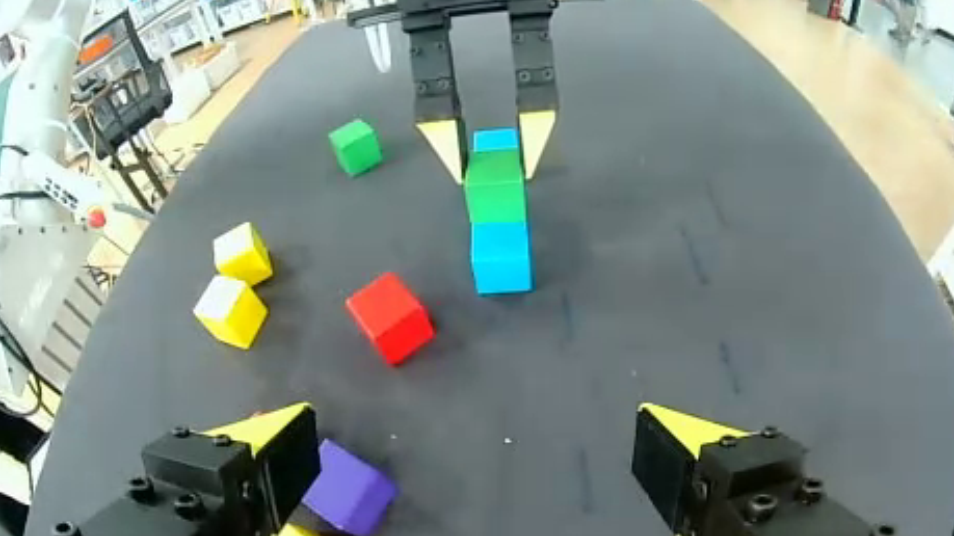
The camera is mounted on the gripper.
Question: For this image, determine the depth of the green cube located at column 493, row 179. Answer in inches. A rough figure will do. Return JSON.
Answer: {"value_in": 9}

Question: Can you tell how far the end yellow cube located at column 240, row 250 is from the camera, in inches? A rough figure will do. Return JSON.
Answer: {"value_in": 10}

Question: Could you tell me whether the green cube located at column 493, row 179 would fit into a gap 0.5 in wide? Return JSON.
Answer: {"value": false}

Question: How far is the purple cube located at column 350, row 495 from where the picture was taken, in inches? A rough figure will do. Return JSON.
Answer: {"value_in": 6}

